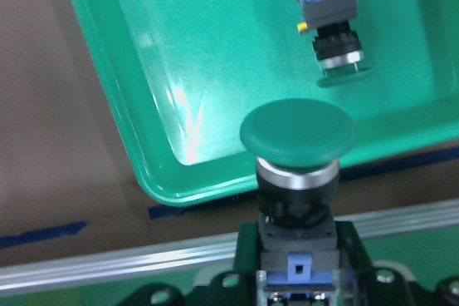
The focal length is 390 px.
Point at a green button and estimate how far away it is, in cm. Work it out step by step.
Pixel: (294, 133)
Edges: (240, 133), (354, 133)
Span in the image = 354 - 240 = 114 px
Actual span: about 4.1 cm
Distance = focal length * actual span / span in the image = 390 * 4.1 / 114 = 14.0 cm
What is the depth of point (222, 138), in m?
0.284
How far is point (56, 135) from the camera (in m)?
0.289
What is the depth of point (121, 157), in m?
0.291
